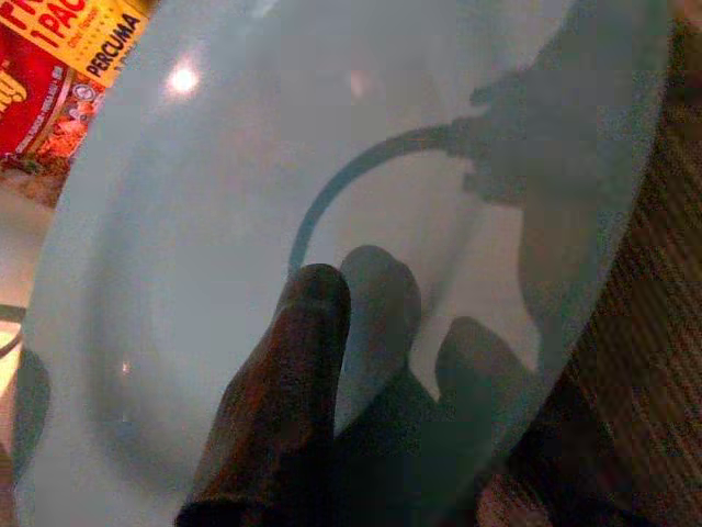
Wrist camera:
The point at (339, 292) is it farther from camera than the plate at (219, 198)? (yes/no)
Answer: no
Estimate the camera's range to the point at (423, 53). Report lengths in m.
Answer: around 0.111 metres
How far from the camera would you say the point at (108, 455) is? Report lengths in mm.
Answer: around 143 millimetres
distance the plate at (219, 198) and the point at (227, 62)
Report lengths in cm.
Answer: around 5.9 centimetres
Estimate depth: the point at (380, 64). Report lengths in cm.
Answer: around 12.5 centimetres
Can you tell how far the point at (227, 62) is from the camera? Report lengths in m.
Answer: around 0.183 metres
